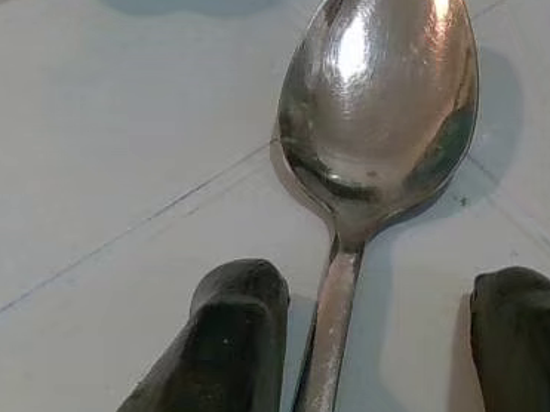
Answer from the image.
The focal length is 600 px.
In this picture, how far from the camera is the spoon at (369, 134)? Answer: about 12.4 cm
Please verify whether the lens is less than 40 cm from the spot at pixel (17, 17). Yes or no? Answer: yes
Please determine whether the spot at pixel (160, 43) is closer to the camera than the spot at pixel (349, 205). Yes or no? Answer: no
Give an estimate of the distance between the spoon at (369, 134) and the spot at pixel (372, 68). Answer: about 1.4 cm
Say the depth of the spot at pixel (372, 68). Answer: about 12.6 cm
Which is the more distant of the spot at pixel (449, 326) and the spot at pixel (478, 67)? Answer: the spot at pixel (478, 67)
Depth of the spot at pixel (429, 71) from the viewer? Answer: about 12.5 cm
